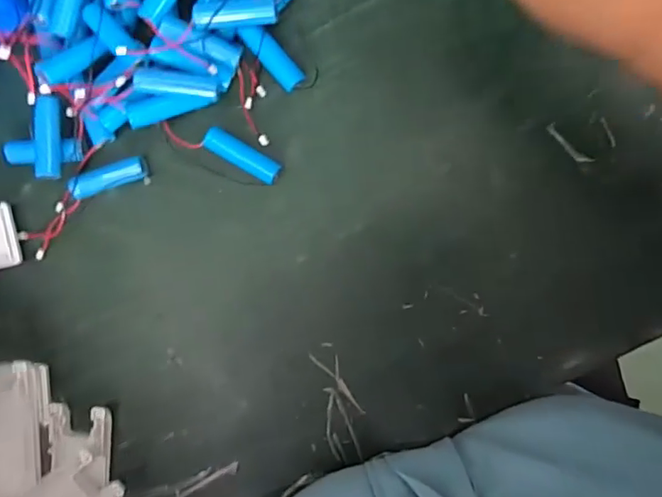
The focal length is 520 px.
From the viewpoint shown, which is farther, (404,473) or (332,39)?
(332,39)

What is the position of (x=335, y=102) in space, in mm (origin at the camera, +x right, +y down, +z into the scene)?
(3, -93, 333)

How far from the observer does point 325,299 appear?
34.1 cm

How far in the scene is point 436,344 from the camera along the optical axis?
0.336 metres

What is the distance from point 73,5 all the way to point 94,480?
0.301 metres

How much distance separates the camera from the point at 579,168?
0.324m

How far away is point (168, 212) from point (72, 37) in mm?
123

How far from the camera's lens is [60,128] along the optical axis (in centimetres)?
32.7

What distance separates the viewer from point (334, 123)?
33.4 cm

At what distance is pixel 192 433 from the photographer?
353mm

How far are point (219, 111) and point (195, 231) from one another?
79 millimetres

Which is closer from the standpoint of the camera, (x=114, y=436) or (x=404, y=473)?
(x=404, y=473)

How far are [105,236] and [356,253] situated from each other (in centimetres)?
16.5

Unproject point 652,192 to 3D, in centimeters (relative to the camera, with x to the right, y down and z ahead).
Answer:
(19.6, -3.4, 31.9)

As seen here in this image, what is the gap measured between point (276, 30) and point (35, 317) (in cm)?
24.9

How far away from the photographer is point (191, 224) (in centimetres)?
34.6

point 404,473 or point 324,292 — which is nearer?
point 404,473

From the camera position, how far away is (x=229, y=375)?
0.351 metres

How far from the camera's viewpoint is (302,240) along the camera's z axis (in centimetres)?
34.2

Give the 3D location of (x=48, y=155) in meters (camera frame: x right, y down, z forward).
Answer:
(-0.173, -0.057, 0.322)

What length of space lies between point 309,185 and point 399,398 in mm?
150
